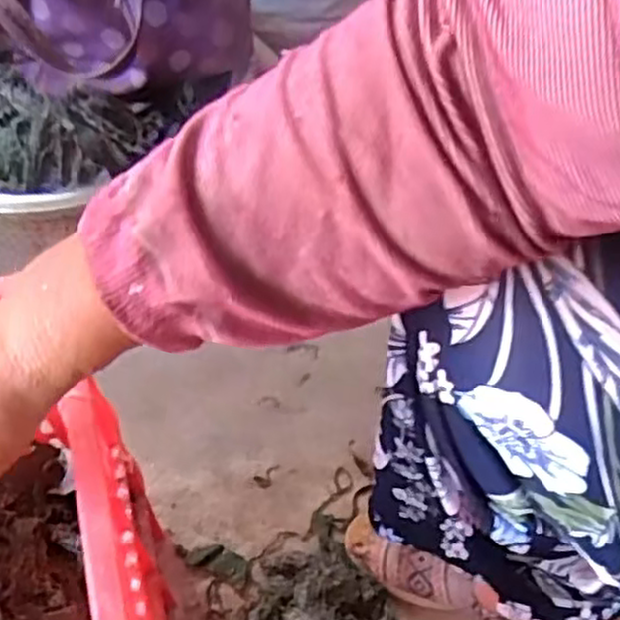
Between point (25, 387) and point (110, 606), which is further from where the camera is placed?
point (110, 606)

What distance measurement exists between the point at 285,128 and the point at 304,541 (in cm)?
47.0

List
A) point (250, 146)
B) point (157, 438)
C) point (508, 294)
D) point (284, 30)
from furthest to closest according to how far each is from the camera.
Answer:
1. point (284, 30)
2. point (157, 438)
3. point (508, 294)
4. point (250, 146)

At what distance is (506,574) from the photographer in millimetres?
489

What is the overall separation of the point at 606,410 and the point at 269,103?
0.597 feet

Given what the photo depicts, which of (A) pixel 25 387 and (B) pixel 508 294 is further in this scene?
(B) pixel 508 294

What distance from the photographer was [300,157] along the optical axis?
0.258 m

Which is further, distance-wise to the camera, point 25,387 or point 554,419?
point 554,419

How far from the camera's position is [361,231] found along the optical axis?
10.43 inches

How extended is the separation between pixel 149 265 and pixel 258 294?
41 millimetres

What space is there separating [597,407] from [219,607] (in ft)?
1.359

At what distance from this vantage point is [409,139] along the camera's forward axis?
0.829 ft

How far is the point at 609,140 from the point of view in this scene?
226 millimetres

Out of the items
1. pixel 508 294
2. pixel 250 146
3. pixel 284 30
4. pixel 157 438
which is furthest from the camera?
pixel 284 30

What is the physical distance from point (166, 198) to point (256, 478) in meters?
0.473

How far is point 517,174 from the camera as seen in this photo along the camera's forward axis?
0.257m

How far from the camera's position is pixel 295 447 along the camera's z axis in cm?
71.8

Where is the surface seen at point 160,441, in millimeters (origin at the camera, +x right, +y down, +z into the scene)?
(-148, 131, 715)

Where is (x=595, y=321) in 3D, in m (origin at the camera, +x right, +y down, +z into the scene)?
(0.114, 0.007, 0.307)

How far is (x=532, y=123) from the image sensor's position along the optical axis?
9.30 inches

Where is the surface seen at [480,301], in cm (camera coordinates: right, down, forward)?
(7.1, -0.1, 31.9)

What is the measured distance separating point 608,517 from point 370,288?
15.9 centimetres

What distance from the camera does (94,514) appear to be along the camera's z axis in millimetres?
348
